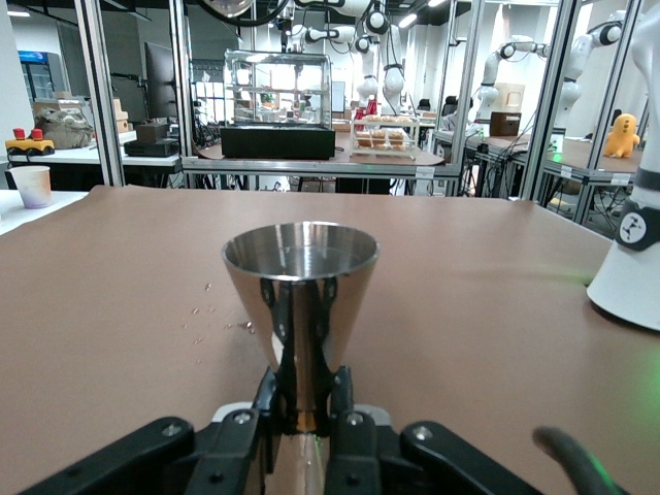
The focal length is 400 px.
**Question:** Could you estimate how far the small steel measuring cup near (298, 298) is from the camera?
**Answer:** 100 millimeters

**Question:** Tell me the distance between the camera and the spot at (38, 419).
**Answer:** 324 millimeters

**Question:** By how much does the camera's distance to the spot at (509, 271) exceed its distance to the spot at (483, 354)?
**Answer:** 218 millimeters

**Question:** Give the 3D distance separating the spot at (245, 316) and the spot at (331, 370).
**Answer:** 382 millimeters

